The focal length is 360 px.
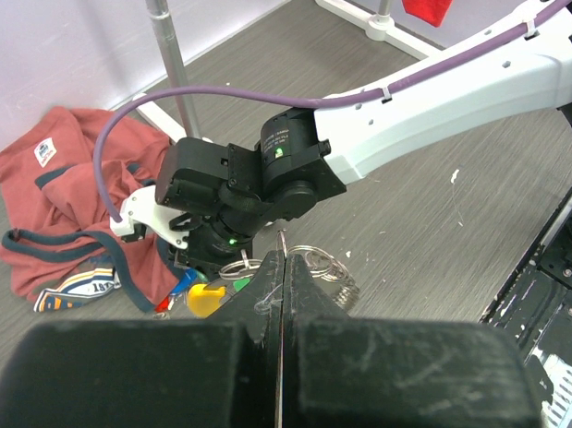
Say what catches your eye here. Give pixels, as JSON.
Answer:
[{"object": "keyring", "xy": [316, 263]}]

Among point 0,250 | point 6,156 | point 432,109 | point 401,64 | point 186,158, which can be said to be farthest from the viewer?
point 401,64

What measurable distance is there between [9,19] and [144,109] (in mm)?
216

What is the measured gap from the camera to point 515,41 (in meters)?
0.233

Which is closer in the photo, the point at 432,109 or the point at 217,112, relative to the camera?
the point at 432,109

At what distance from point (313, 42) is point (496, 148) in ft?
1.399

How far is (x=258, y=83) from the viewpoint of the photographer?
716 mm

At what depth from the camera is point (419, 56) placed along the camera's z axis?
74.2 cm

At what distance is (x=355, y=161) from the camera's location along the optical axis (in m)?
0.288

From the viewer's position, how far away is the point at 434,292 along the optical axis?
1.653 feet

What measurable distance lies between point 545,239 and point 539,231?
14 millimetres

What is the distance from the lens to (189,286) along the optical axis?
0.511 meters

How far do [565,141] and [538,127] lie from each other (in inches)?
1.92

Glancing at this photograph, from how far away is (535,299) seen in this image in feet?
1.628

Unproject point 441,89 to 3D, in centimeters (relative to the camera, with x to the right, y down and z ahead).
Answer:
(10.7, -8.6, 24.9)

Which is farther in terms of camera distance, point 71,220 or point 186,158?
point 71,220

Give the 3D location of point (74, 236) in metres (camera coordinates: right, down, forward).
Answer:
(-0.288, 0.031, 0.489)

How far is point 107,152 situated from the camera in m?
0.619
